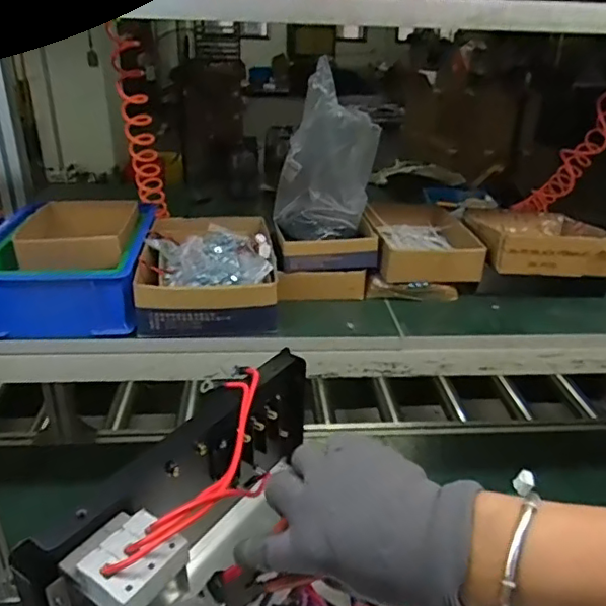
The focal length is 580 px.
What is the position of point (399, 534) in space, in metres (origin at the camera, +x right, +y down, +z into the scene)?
(0.053, 0.127, 0.317)

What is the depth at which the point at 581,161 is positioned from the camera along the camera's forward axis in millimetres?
1766

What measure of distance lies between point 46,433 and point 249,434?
31.82 inches

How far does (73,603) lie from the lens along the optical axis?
0.38 meters

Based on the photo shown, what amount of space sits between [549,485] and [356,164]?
0.78m

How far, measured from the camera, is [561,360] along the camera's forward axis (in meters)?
0.76

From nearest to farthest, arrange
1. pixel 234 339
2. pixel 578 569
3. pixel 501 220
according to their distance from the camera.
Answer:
pixel 578 569 → pixel 234 339 → pixel 501 220

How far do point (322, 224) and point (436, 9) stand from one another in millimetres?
353

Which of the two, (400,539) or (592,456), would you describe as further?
(592,456)

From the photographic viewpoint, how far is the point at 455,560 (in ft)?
1.00

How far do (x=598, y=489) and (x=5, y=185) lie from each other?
1.21 m

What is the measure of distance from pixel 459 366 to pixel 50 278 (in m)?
0.51

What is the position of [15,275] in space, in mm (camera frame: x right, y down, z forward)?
(-332, -32, 668)

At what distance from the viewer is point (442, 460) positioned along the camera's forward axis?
46.72 inches

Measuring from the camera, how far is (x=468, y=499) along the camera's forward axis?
32.1 cm

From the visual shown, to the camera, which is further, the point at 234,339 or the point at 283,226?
the point at 283,226

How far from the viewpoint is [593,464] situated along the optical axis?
113.7 cm

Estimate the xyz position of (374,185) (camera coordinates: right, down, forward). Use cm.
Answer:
(35.8, -58.7, 289.9)

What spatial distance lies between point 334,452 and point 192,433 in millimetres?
155

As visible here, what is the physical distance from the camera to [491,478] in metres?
1.17

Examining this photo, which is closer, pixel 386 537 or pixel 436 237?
pixel 386 537

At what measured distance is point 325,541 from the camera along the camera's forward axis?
0.32 m

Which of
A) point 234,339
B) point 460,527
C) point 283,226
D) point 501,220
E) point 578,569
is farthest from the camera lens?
point 501,220
